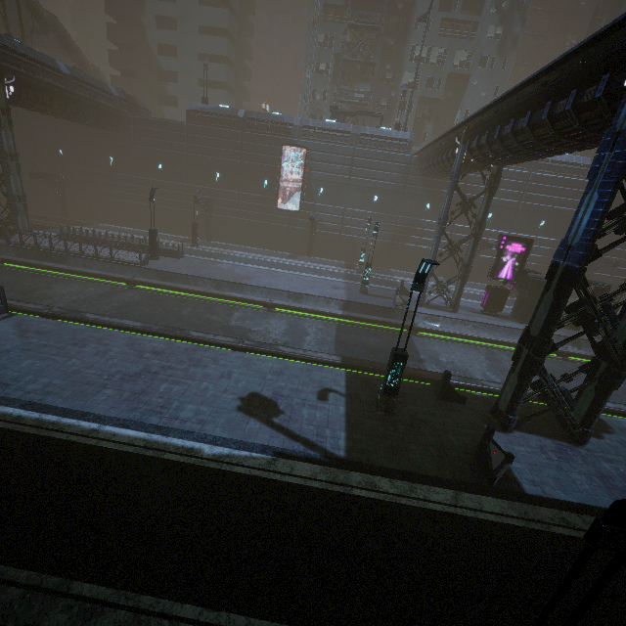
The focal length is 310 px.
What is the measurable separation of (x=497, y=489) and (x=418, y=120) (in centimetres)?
4911

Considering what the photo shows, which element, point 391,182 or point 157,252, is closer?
point 157,252

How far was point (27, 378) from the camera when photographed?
10.3 meters

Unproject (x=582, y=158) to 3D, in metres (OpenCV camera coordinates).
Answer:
(27.19, -15.54, 31.58)

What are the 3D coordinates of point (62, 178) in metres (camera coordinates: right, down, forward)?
(-29.13, -15.62, 36.34)

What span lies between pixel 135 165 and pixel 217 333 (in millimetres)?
29122

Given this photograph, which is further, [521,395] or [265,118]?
[265,118]

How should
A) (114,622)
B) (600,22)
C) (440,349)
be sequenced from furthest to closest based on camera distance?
(600,22)
(440,349)
(114,622)

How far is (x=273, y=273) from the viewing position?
27.2 meters

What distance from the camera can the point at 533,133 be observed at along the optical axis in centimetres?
1276

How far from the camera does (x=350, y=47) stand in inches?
1576

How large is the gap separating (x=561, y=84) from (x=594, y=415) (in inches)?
444

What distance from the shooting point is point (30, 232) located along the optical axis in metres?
24.6

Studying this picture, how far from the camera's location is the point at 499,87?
1619 inches

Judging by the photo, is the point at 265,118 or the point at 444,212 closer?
the point at 444,212

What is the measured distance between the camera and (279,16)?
217 ft

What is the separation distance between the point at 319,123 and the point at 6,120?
25662 millimetres

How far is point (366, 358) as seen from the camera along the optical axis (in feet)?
56.6

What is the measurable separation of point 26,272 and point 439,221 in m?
29.7

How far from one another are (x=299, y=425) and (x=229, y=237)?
31413 millimetres

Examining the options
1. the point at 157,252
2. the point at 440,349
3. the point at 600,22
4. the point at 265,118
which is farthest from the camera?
the point at 600,22

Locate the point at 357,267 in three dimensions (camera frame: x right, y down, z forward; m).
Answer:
(4.55, -4.65, 32.03)

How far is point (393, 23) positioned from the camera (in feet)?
133
